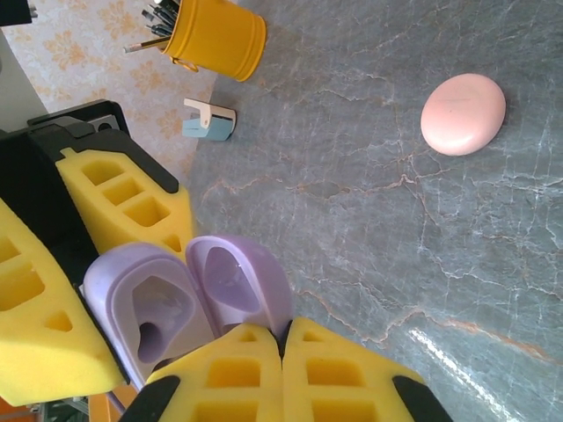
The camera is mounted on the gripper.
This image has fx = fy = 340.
Euclidean distance the spot at (449, 170) to the lid @ (236, 283)	19.1 centimetres
measured depth of the spot at (229, 104)	53.2 centimetres
closer to viewer the pink case @ (463, 113) vs the spot at (292, 283)	the pink case @ (463, 113)
the spot at (62, 251) camera distance	13.7 centimetres
measured depth of the lilac case @ (154, 312)	8.3 centimetres
